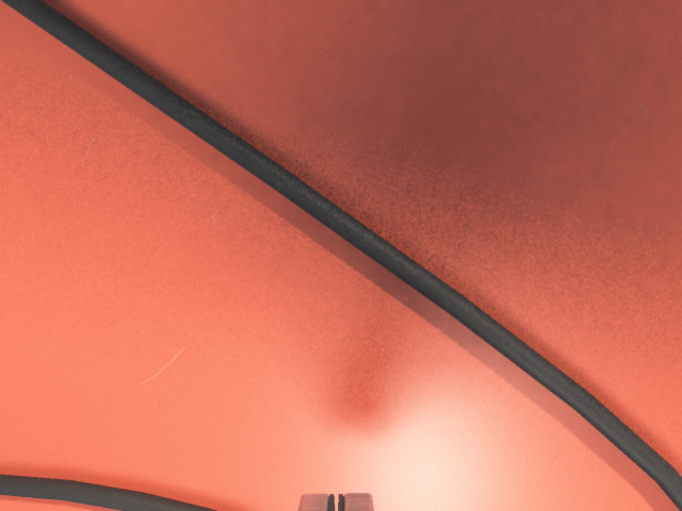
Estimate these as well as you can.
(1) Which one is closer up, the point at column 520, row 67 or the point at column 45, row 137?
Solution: point at column 520, row 67
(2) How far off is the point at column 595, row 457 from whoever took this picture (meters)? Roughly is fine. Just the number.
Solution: 0.14
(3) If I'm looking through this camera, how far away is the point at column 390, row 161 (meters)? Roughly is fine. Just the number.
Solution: 0.13
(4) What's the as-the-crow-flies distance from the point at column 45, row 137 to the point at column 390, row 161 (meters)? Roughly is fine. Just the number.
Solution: 0.09
